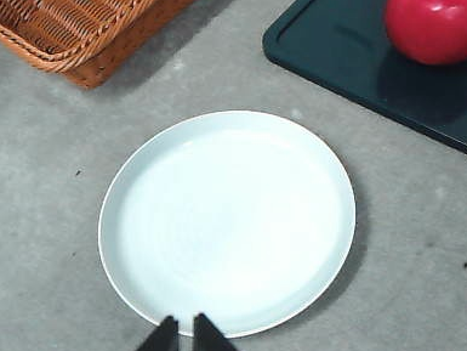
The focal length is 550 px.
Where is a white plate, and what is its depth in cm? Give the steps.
Position in the image: (226, 221)
Edge pixels: (98, 224), (354, 224)
Span in the image = 354 − 98 = 256 px
Physical span ≈ 18.3 cm
Depth = focal length × physical span ÷ span in the image = 550 × 18.3 ÷ 256 = 39.3 cm
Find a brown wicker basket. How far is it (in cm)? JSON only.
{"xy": [74, 27], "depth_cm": 55.2}
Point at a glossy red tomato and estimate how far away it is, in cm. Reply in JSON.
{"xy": [442, 13], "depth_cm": 38.1}
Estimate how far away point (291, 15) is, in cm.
49.3
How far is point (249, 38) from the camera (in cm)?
50.1
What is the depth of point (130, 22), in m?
0.458
